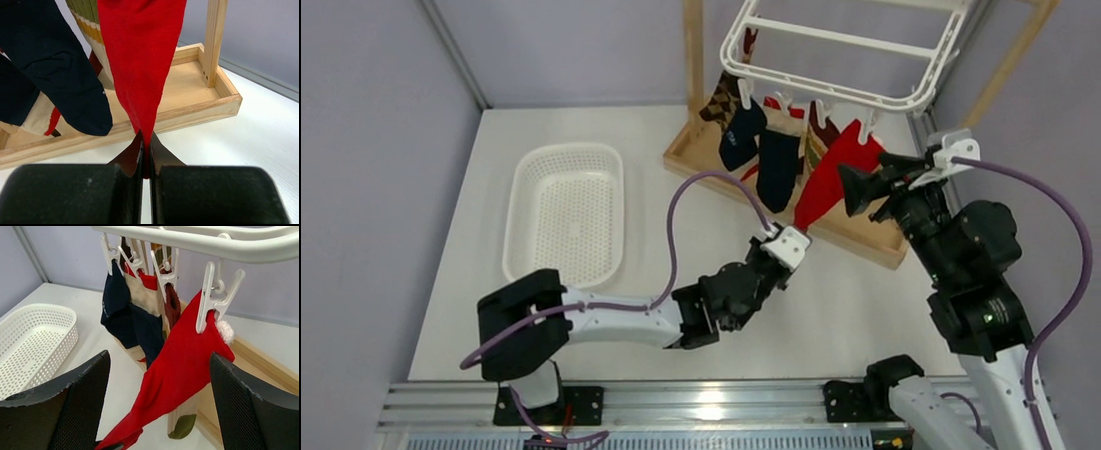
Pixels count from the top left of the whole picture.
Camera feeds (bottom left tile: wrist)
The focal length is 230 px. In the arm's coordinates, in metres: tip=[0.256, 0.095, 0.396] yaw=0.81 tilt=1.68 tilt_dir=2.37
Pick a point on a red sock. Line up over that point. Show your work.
Red sock: at (180, 370)
Where the gripper would land: (168, 404)
Error right in the picture ≈ 0.013 m
Error up in the picture ≈ 0.017 m
Picture right, in the arm's axes = (cos(yaw), sin(yaw)) = (cos(0.81), sin(0.81)) = (0.689, 0.724)
Picture up, in the arm's axes = (-sin(yaw), cos(yaw)) = (-0.724, 0.689)
Move = error right × picture right + error up × picture up = 0.013 × (0.689, 0.724) + 0.017 × (-0.724, 0.689) = (-0.003, 0.021) m
Goal = tip + move = (0.256, 0.095) + (-0.003, 0.021) = (0.253, 0.116) m
Distance to move = √((-0.003)² + 0.021²) = 0.021 m
Lined up before moving (within 0.02 m)? 0.021 ≥ 0.02, so no
